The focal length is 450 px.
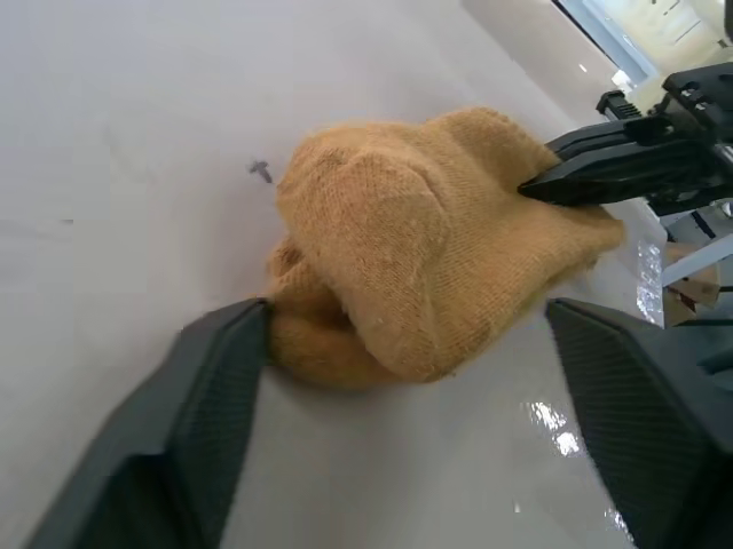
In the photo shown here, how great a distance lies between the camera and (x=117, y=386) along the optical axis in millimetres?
82

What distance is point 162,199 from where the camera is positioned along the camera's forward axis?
10.7cm

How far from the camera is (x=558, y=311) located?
9.7 cm

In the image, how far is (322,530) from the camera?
0.290 ft

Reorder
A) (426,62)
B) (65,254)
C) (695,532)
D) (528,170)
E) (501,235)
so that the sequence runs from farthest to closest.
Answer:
(426,62) > (528,170) > (501,235) > (65,254) > (695,532)

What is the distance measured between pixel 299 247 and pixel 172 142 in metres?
0.049

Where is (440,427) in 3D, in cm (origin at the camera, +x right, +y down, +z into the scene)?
(1.9, 3.9, 11.8)

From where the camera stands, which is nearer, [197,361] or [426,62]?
[197,361]

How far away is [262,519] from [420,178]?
0.239ft

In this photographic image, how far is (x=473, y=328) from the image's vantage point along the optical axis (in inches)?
4.25

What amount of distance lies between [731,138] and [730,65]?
0.131ft

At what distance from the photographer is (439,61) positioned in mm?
244

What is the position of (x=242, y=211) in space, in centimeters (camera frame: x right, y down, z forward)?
(-3.2, -1.7, 11.7)

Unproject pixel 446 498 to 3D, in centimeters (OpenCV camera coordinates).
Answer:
(1.9, 5.4, 10.9)

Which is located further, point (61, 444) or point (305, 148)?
point (305, 148)

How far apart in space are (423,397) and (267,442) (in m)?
0.045

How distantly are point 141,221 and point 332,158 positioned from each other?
1.81 inches

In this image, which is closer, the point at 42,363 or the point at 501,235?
the point at 42,363

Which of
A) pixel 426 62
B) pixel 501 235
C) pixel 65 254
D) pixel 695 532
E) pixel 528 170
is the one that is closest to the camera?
pixel 695 532

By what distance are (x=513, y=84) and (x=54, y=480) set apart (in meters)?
0.312

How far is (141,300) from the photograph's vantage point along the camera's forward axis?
9.2 cm

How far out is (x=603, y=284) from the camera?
8.61 inches

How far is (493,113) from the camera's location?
6.77 inches
